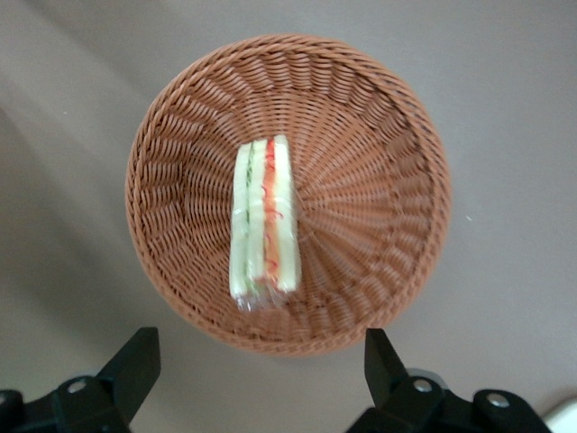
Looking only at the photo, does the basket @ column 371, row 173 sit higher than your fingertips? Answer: yes
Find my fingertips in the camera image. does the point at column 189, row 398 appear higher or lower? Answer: lower
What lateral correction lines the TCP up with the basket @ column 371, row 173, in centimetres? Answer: right 9.2 centimetres
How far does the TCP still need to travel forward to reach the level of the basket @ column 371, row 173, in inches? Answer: 7.5 inches
